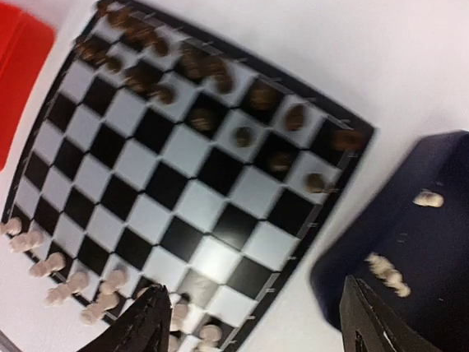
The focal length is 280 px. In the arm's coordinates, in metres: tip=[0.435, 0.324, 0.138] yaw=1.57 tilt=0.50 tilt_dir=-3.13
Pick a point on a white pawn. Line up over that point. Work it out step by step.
White pawn: pixel (55, 261)
Spot straight below the gripper: (256, 228)
Offset right in the picture ≈ -0.187 m
Offset up in the picture ≈ -0.040 m
Picture right, in the arm's axes = (cos(yaw), sin(yaw)) = (cos(1.57), sin(1.57)) = (0.001, 1.000)
Picture up, in the arm's axes = (-sin(yaw), cos(yaw)) = (-1.000, 0.001)
Move = offset right · picture right + offset up · picture up = -0.187 · (0.001, 1.000) + (-0.040) · (-1.000, 0.001) = (0.040, -0.187) m
Goal = tip + move = (0.435, 0.324) + (0.040, -0.187) = (0.475, 0.137) m
Length of the move = √(0.040² + (-0.187)²) = 0.191 m
Lined up before the move (within 0.02 m)? 0.191 ≥ 0.02, so no
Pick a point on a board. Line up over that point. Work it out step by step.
Board: pixel (154, 197)
Spot straight below the gripper: (256, 228)
Offset right in the picture ≈ -0.081 m
Offset up in the picture ≈ 0.024 m
Picture right, in the arm's axes = (cos(yaw), sin(yaw)) = (cos(1.57), sin(1.57)) = (0.001, 1.000)
Picture up, in the arm's axes = (-sin(yaw), cos(yaw)) = (-1.000, 0.001)
Move = offset right · picture right + offset up · picture up = -0.081 · (0.001, 1.000) + 0.024 · (-1.000, 0.001) = (-0.024, -0.081) m
Goal = tip + move = (0.435, 0.324) + (-0.024, -0.081) = (0.411, 0.243) m
Length of the move = √((-0.024)² + (-0.081)²) = 0.084 m
Lined up before the move (within 0.02 m)? 0.084 ≥ 0.02, so no
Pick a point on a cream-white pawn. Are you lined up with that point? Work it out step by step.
Cream-white pawn: pixel (107, 302)
Spot straight below the gripper: (256, 228)
Offset right in the picture ≈ -0.131 m
Offset up in the picture ≈ -0.070 m
Picture right, in the arm's axes = (cos(yaw), sin(yaw)) = (cos(1.57), sin(1.57)) = (0.001, 1.000)
Picture up, in the arm's axes = (-sin(yaw), cos(yaw)) = (-1.000, 0.001)
Move = offset right · picture right + offset up · picture up = -0.131 · (0.001, 1.000) + (-0.070) · (-1.000, 0.001) = (0.070, -0.131) m
Goal = tip + move = (0.435, 0.324) + (0.070, -0.131) = (0.505, 0.193) m
Length of the move = √(0.070² + (-0.131)²) = 0.149 m
Lined up (within 0.02 m)? 0.149 ≥ 0.02, so no
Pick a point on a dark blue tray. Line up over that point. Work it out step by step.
Dark blue tray: pixel (457, 252)
Spot straight below the gripper: (256, 228)
Offset right in the picture ≈ 0.207 m
Offset up in the picture ≈ -0.046 m
Picture right, in the arm's axes = (cos(yaw), sin(yaw)) = (cos(1.57), sin(1.57)) = (0.001, 1.000)
Picture up, in the arm's axes = (-sin(yaw), cos(yaw)) = (-1.000, 0.001)
Move = offset right · picture right + offset up · picture up = 0.207 · (0.001, 1.000) + (-0.046) · (-1.000, 0.001) = (0.046, 0.207) m
Goal = tip + move = (0.435, 0.324) + (0.046, 0.207) = (0.481, 0.531) m
Length of the move = √(0.046² + 0.207²) = 0.212 m
Lined up before the move (within 0.02 m)? 0.212 ≥ 0.02, so no
